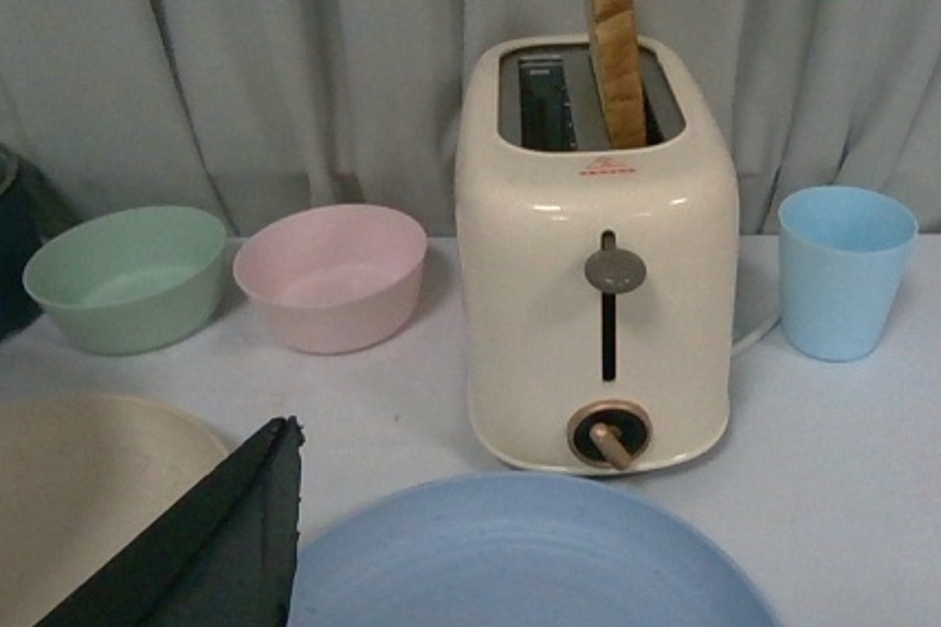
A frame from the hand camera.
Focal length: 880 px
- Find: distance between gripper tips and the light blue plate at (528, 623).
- 29.8 centimeters
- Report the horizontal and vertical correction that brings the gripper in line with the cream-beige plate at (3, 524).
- 27.2 centimeters to the left and 26.2 centimeters down
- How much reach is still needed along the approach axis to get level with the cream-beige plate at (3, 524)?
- 21.1 centimeters
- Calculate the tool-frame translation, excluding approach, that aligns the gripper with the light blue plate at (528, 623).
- 1.8 centimeters to the left and 25.4 centimeters down
